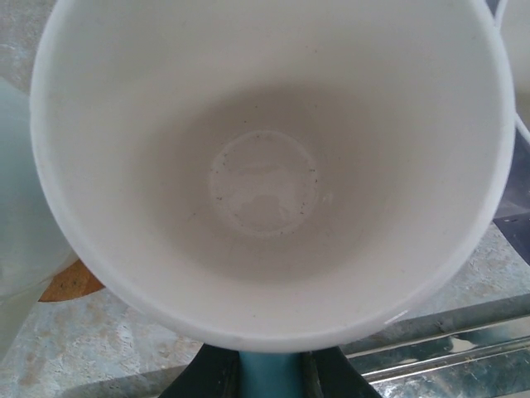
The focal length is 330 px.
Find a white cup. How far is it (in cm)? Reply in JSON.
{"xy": [273, 172], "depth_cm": 14.8}
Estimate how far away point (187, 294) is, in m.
0.060
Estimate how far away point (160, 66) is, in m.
0.086
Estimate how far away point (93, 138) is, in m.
0.071
